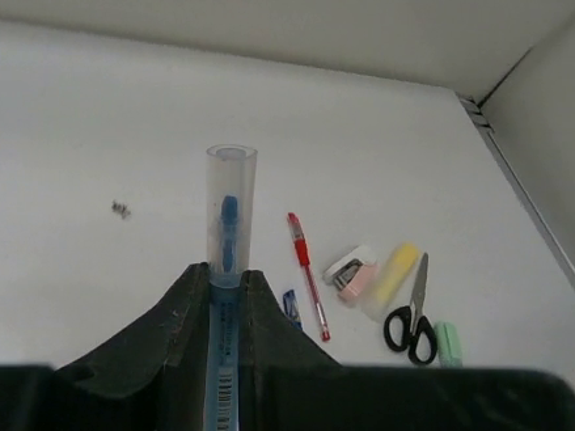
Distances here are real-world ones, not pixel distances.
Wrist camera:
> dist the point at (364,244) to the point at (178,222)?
Somewhere around 22.6 cm.
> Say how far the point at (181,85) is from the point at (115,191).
Around 19.1 cm, point to point.
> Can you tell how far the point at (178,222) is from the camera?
Its depth is about 51.5 cm.
